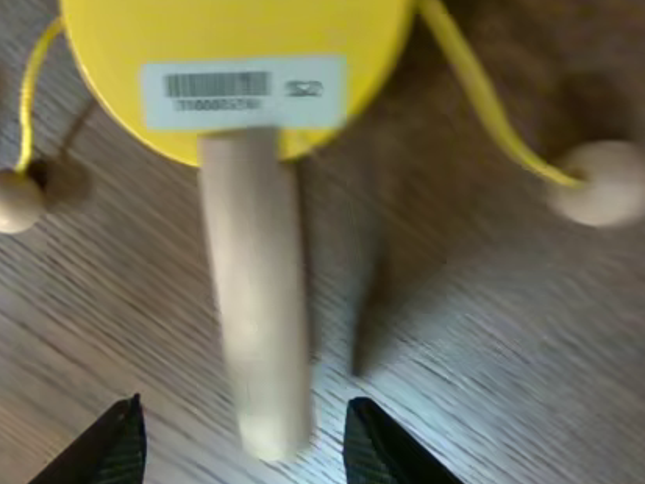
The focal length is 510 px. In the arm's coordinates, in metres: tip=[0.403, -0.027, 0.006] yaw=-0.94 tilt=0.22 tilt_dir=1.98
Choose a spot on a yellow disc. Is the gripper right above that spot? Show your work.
Yellow disc: pixel (244, 19)
Going straight down, the gripper lands at: (243, 426)
Offset right in the picture ≈ -0.001 m
Offset up in the picture ≈ 0.070 m
Picture right, in the arm's axes = (cos(yaw), sin(yaw)) = (cos(-0.94), sin(-0.94)) = (0.590, -0.808)
Picture up, in the arm's axes = (-sin(yaw), cos(yaw)) = (0.808, 0.590)
Move = offset right * picture right + offset up * picture up = -0.001 * (0.590, -0.808) + 0.070 * (0.808, 0.590) = (0.056, 0.042) m
New position = tip + move = (0.403, -0.027) + (0.056, 0.042) = (0.459, 0.015) m
Distance to move = sqrt(0.056^2 + 0.042^2) = 0.070 m
Lined up (within 0.02 m)? 0.070 >= 0.02, so no
